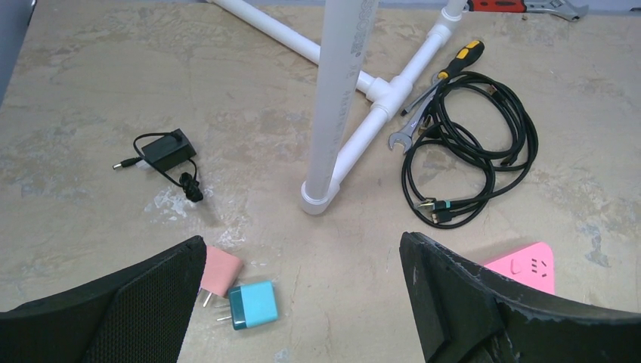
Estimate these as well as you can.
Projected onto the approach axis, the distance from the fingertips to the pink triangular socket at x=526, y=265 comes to 93mm.
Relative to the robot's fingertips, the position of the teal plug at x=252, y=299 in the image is lower.
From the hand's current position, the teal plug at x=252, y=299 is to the left.
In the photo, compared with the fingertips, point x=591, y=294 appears lower.
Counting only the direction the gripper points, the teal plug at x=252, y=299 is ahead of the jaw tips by 50mm.
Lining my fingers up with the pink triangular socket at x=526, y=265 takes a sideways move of 236mm right.
